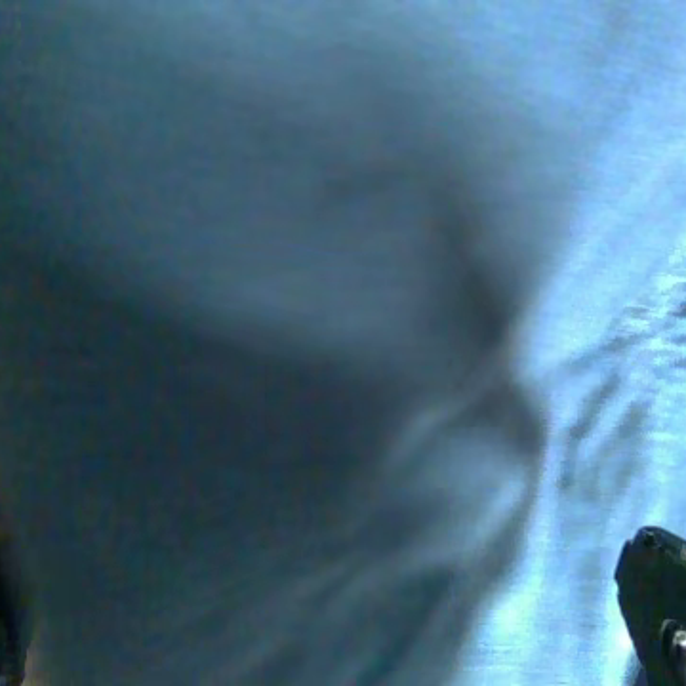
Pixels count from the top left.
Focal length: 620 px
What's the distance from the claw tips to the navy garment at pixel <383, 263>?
Roughly 6.1cm
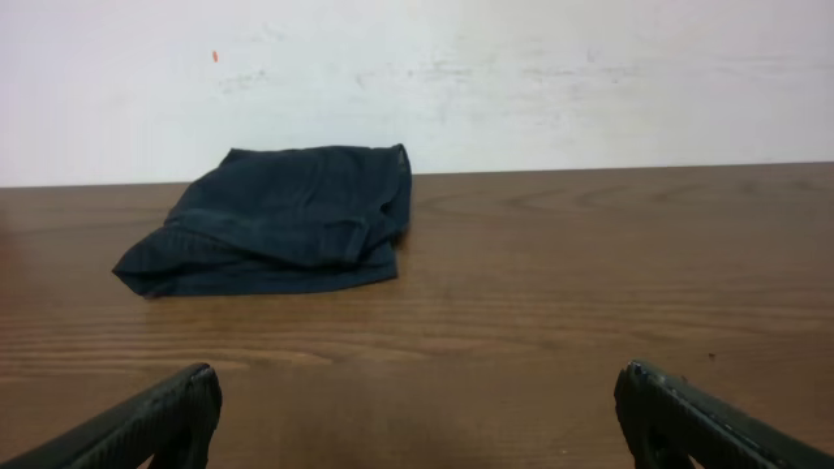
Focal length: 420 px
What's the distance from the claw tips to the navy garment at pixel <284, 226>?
Roughly 31.4cm
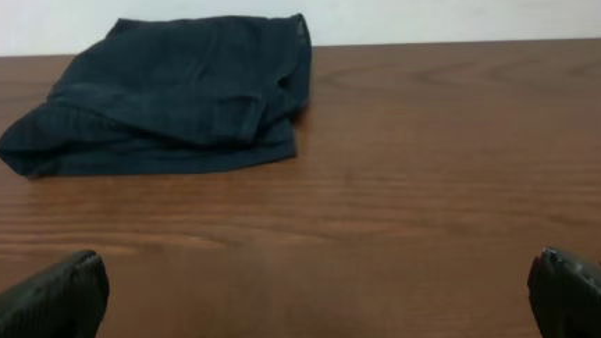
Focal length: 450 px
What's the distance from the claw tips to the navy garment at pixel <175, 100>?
Roughly 31.4cm
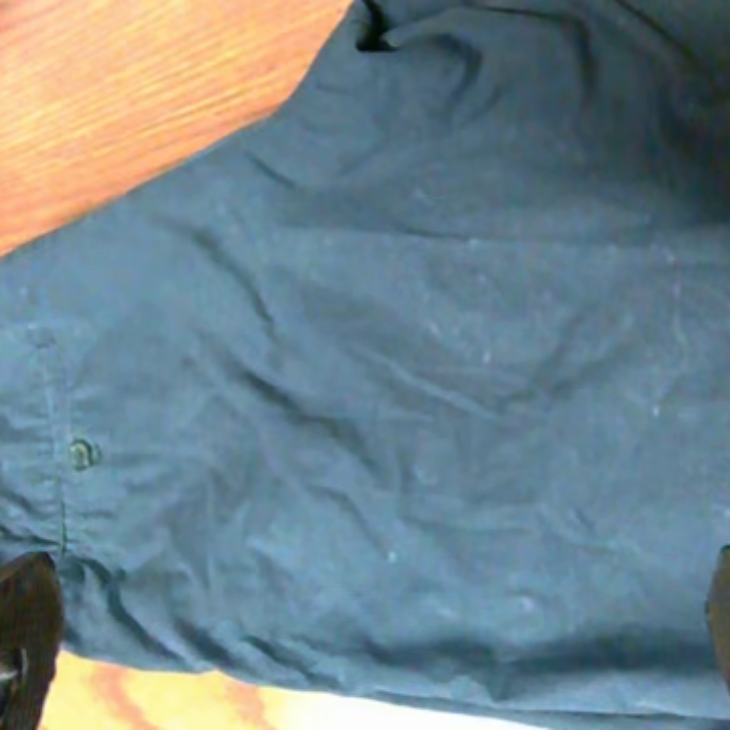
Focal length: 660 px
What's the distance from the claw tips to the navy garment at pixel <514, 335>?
Roughly 19.1cm
